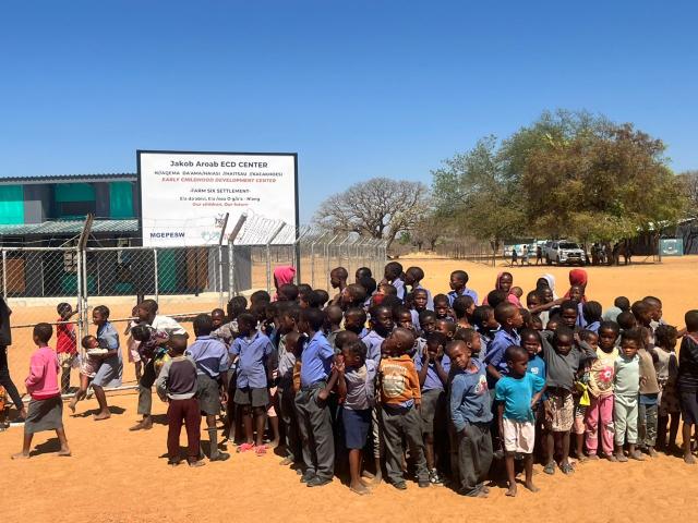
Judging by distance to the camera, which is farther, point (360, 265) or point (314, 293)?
point (360, 265)

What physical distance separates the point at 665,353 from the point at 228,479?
13.8 feet

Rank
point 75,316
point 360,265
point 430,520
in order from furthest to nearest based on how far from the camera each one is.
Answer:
point 360,265 → point 75,316 → point 430,520

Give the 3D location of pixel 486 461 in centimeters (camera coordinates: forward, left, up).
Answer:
(481, -111, -162)

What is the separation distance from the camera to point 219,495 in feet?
16.3

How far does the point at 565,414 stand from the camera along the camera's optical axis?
5188 mm

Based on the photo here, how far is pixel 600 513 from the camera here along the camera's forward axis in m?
4.48

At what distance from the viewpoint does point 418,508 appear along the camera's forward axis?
4.60 meters

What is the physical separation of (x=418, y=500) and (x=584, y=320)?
2.88 meters

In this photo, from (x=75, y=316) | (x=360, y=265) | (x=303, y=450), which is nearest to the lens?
(x=303, y=450)

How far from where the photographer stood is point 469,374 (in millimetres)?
4703

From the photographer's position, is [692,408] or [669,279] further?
[669,279]

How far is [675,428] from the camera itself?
18.7ft

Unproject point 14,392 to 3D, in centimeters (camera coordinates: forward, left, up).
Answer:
(680, 381, -150)

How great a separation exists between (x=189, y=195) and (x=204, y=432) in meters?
10.3

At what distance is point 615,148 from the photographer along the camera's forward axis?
34.6 meters

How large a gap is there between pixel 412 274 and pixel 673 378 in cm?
307

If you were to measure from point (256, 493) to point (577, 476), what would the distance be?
275cm

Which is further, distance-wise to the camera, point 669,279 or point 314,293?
point 669,279

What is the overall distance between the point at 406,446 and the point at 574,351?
171 cm

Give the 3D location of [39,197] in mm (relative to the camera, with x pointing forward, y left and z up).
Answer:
(22906, 11883, 2452)

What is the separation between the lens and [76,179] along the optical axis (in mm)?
22344

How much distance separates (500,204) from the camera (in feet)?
178
